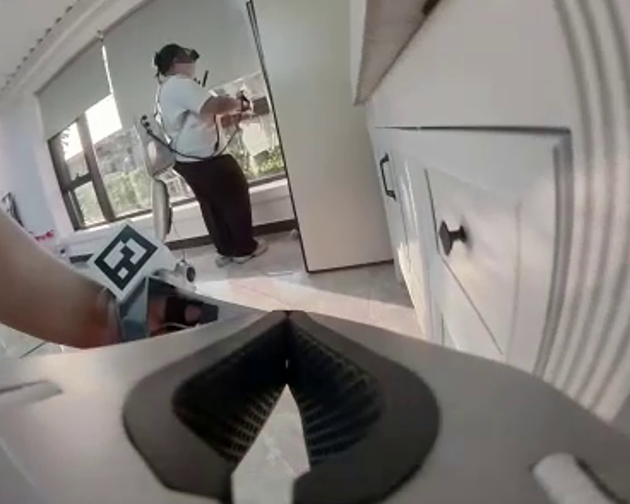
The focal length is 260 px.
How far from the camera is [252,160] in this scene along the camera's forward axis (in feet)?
7.208

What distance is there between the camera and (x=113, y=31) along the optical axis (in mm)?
1645

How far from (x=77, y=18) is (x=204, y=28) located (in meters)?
1.643

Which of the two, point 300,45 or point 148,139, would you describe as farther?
point 148,139

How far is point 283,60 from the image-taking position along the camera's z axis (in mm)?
1111

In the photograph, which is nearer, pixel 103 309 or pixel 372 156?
pixel 103 309

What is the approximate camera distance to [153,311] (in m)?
0.203

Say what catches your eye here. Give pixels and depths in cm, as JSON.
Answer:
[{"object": "drawer knob", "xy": [449, 240], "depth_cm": 24.6}]

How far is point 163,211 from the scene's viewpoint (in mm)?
1483

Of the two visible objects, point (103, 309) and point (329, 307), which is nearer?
point (103, 309)

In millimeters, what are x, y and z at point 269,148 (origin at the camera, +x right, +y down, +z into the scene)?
(-401, -907, 2130)

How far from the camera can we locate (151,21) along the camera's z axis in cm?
158.8

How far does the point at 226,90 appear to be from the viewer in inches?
73.71

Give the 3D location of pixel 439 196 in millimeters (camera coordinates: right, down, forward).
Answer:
(147, -60, 286)

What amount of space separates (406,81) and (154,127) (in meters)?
1.606

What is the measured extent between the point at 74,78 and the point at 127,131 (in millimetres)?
1204

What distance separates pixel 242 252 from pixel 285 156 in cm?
82.4

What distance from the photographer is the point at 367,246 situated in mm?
1301
